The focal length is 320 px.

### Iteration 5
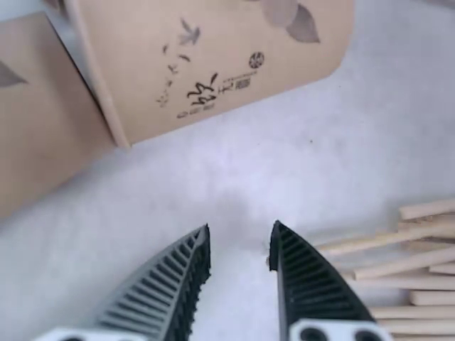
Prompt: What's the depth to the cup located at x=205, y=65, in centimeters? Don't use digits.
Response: nine centimetres

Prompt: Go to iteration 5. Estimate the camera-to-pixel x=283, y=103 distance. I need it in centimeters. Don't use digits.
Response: thirteen centimetres

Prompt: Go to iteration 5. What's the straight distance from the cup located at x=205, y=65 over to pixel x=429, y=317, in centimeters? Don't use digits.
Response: twelve centimetres


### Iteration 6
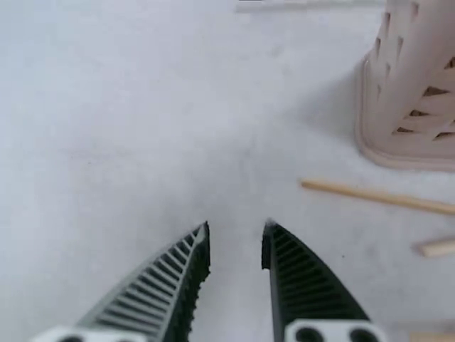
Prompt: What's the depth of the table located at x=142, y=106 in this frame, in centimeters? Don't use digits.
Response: twenty centimetres

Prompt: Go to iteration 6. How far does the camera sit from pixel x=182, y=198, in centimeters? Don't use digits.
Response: eighteen centimetres

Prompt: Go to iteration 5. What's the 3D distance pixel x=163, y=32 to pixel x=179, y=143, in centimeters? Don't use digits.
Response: six centimetres

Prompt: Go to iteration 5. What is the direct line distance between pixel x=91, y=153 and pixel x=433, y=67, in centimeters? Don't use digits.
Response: fourteen centimetres

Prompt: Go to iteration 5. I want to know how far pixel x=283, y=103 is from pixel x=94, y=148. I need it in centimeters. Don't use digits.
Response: eight centimetres

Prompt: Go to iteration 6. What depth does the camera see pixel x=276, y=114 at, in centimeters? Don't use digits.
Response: nineteen centimetres

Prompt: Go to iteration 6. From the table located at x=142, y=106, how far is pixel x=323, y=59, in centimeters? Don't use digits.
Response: eleven centimetres

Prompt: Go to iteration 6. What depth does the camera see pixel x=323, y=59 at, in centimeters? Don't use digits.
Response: nineteen centimetres

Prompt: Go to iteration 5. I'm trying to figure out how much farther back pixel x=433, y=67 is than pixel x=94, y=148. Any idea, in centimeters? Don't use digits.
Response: four centimetres

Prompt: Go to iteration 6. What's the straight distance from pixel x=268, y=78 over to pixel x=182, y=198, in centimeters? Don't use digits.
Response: nine centimetres

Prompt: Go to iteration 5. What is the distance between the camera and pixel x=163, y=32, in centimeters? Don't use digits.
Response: eight centimetres

